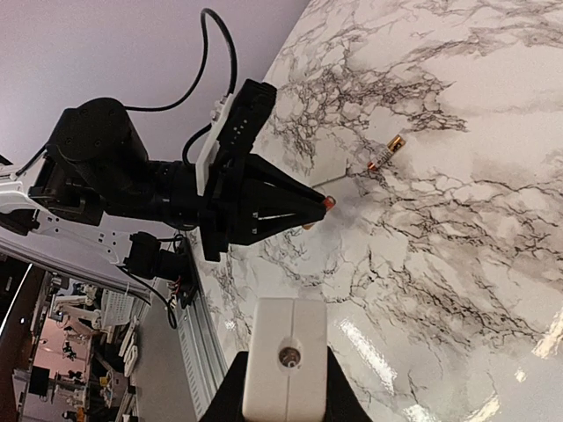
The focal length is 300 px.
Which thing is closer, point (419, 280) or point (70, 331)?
point (419, 280)

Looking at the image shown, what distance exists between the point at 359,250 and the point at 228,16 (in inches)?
26.22

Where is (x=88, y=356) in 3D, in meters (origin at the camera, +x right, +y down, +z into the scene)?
(-2.247, 1.780, 2.886)

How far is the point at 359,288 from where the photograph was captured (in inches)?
9.93

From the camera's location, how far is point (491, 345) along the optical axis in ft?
0.47

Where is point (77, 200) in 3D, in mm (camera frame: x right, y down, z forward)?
(-186, -8, 246)

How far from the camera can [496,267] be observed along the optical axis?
15.8cm

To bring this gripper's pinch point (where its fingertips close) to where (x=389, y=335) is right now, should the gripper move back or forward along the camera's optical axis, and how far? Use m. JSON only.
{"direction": "forward", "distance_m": 0.115}

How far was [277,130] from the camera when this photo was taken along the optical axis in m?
0.50

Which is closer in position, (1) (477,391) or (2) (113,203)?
(1) (477,391)

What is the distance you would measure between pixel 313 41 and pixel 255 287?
17.73 inches

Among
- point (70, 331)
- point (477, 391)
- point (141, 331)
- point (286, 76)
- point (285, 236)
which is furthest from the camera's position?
point (70, 331)

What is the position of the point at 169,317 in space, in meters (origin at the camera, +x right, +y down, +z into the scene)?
(-0.235, 0.243, 0.621)

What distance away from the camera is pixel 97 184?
0.20 meters

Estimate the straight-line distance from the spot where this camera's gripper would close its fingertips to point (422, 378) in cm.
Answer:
14.4

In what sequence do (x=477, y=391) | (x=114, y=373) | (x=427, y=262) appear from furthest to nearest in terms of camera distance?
(x=114, y=373), (x=427, y=262), (x=477, y=391)

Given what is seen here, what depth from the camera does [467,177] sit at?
19.8 cm

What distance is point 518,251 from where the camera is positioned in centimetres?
14.8

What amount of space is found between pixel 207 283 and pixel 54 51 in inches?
25.37

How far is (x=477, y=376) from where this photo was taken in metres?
0.14

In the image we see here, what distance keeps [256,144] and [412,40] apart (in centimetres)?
33.7

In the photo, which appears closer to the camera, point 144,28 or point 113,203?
point 113,203

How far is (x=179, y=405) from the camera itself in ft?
1.51

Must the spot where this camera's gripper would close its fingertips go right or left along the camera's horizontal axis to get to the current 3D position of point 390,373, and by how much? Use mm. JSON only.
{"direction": "right", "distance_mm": 85}

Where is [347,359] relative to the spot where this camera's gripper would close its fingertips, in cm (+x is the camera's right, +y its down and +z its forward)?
(5.9, 7.7, 13.8)

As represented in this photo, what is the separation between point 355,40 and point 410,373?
422mm

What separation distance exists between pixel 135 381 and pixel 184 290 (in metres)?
0.45
